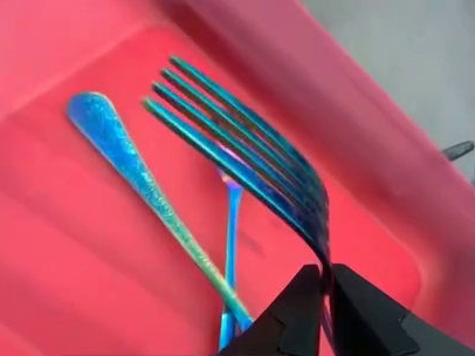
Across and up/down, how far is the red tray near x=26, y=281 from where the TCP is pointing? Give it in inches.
5 left and 1 down
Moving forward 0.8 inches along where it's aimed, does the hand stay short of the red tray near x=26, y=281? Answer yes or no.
Yes.
